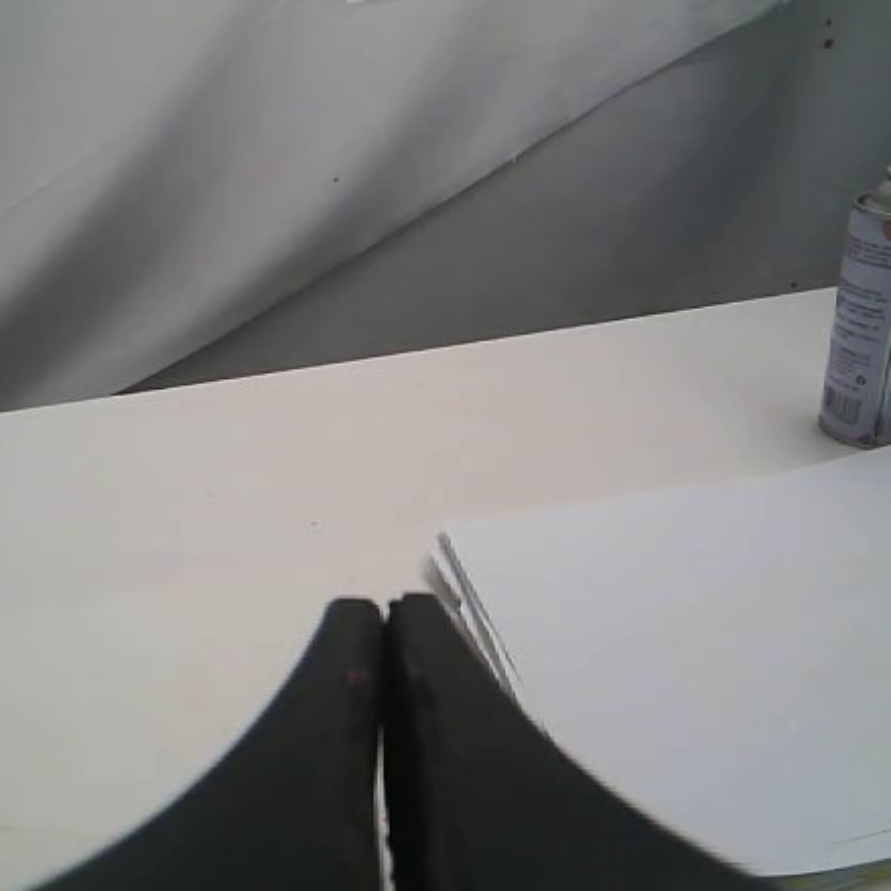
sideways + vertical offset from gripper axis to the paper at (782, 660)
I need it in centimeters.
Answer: Right: 16.2 centimeters; down: 15.4 centimeters
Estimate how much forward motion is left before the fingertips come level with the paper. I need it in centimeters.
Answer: 24.9 centimeters
